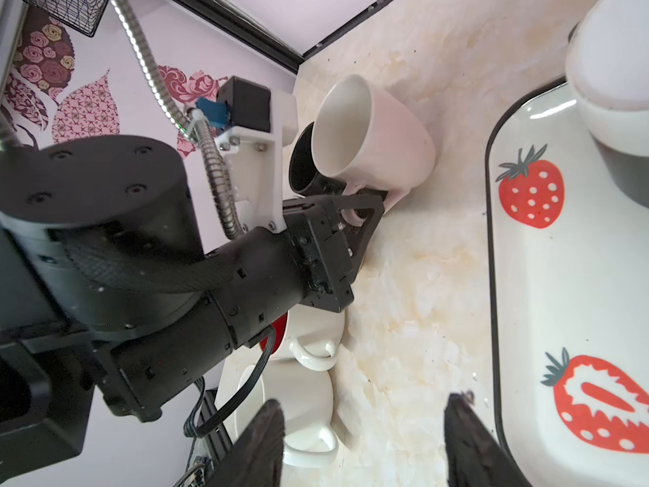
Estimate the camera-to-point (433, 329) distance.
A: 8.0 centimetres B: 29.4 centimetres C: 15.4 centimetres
B
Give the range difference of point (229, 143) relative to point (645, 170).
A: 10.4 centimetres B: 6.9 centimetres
B
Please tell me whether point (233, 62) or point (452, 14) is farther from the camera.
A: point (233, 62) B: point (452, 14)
A
